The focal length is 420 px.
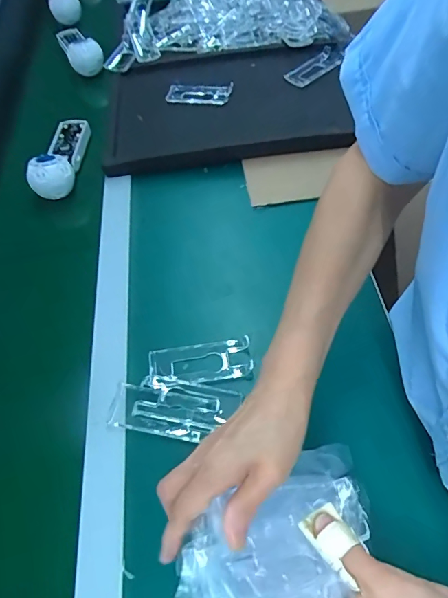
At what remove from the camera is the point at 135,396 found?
43.1 centimetres

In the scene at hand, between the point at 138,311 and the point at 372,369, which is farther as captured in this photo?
the point at 138,311

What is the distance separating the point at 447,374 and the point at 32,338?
0.66 metres

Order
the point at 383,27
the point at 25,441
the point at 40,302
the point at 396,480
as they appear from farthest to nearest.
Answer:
the point at 25,441 > the point at 40,302 > the point at 396,480 > the point at 383,27

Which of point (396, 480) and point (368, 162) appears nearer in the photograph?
point (368, 162)

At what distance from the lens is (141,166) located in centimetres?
62.9

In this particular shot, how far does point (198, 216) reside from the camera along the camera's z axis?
22.60 inches

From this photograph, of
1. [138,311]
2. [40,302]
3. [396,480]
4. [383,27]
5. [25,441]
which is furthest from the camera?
[25,441]

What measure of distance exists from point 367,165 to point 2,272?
1.817ft

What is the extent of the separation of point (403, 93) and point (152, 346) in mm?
333

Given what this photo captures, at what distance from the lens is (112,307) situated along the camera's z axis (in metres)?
0.56

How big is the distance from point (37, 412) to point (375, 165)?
2.400ft

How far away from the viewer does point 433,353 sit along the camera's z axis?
0.30 m

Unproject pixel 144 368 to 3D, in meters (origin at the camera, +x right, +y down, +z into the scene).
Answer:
(-0.086, 0.075, 0.448)

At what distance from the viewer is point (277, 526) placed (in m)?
0.29

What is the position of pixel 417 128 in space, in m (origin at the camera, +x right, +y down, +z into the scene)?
(0.119, -0.105, 0.256)

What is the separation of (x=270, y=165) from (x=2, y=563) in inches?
32.27

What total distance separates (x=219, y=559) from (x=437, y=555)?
23.5 cm

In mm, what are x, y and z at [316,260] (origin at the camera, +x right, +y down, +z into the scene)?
(71, -29, 320)

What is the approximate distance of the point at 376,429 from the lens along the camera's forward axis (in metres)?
0.43

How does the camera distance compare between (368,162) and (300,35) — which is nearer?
(368,162)

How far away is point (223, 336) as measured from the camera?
466 millimetres

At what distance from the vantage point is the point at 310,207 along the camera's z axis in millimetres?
561
